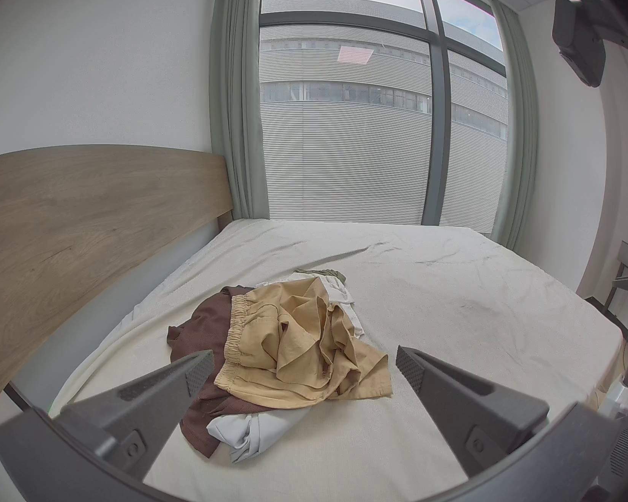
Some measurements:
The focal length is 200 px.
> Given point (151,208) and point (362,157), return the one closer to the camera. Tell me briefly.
Point (151,208) is closest.
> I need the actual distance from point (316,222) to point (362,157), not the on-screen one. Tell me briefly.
Close to 0.63 metres.
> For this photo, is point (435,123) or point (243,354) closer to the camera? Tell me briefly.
That would be point (243,354).
